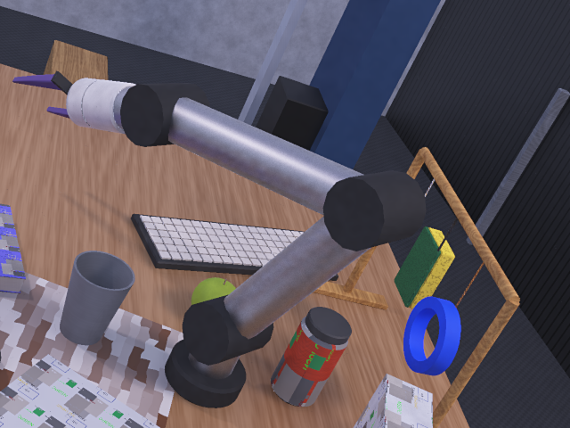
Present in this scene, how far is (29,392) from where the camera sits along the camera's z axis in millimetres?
1168

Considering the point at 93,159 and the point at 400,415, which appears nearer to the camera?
the point at 400,415

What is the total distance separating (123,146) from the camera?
5.884 ft

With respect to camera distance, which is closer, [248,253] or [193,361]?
[193,361]

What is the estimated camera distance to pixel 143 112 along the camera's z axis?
1.263m

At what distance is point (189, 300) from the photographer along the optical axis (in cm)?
146.9

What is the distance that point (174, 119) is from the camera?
1.251 m

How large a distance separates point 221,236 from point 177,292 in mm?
189

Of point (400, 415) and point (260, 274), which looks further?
point (260, 274)

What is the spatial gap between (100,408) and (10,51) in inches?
123.75

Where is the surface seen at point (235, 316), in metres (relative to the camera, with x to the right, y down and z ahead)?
(-0.063, 0.130, 1.221)

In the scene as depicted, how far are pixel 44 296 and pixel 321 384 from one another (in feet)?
1.328

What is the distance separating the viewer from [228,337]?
3.987 feet

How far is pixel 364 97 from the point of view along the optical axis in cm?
293.4

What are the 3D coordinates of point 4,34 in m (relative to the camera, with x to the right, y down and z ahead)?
(-1.219, -0.778, 4.164)

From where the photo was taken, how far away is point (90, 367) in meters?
1.250

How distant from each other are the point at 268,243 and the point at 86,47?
9.793 ft

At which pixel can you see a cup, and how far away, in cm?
(93, 300), 123.3 cm
